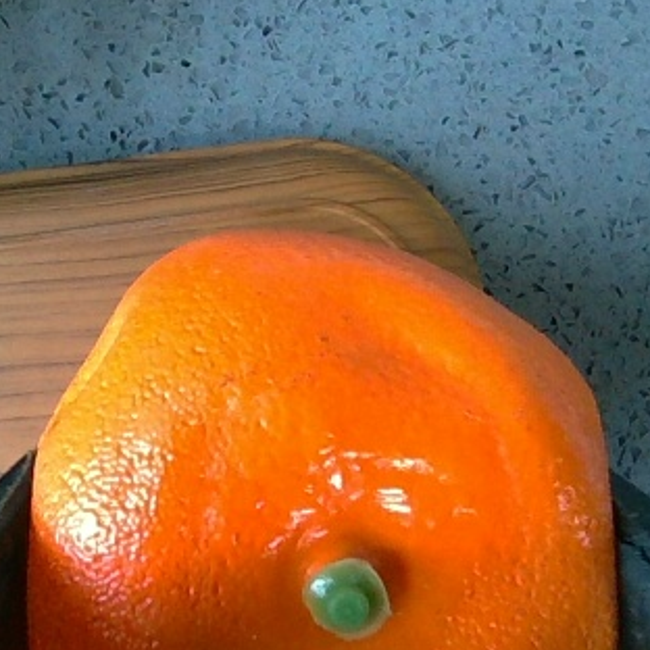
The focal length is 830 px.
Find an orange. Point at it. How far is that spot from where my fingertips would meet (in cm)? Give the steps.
Where the fingertips would meet: pixel (299, 479), depth ≈ 10.2 cm
Orange: pixel (321, 561), depth ≈ 7.6 cm
Forward = object depth − fingertip depth = 7.6 − 10.2 = -2.6 cm
Right of the fingertips ≈ 0.0 cm
Down from the fingertips ≈ 0.2 cm
Total distance = √(forward² + right² + down²) = √((-2.6)² + 0.0² + 0.2²) = 2.6 cm
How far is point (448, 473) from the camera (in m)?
0.08
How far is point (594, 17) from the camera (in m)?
0.17
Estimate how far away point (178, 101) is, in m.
0.15
